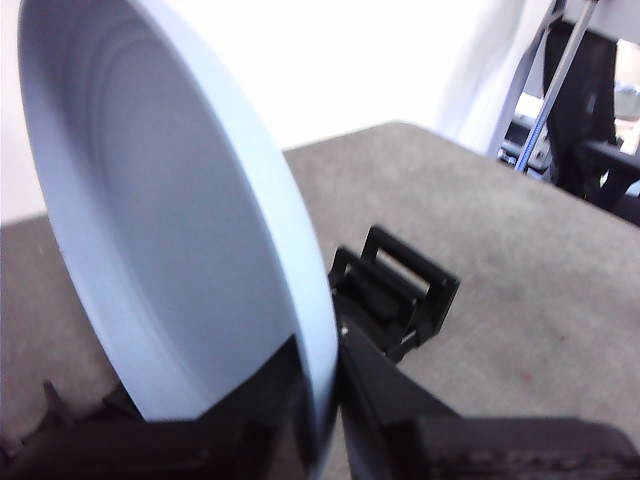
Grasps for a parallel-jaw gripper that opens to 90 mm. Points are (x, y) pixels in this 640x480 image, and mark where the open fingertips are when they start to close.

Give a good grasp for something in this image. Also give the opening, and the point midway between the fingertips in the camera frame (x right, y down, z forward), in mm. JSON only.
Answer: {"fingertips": [[43, 436], [84, 411]], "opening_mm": 29, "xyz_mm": [-186, 129, 322]}

